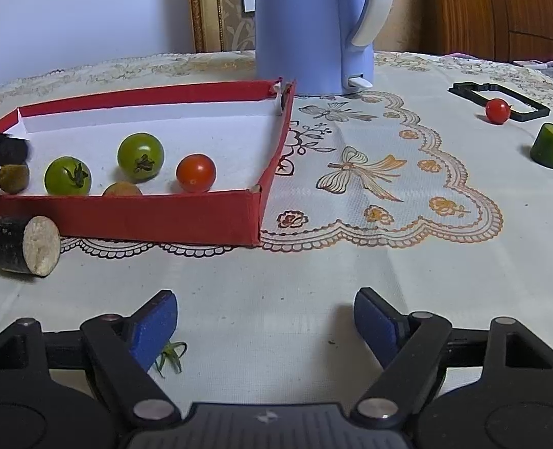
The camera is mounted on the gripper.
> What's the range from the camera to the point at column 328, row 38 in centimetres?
The point at column 328, row 38 appears at a camera distance of 37.6 centimeters.
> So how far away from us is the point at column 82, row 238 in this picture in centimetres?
From the lens, the point at column 82, row 238 is about 21.6 centimeters away.
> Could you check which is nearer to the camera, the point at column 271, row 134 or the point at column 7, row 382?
Depth-wise, of the point at column 271, row 134 and the point at column 7, row 382, the nearer is the point at column 7, row 382.
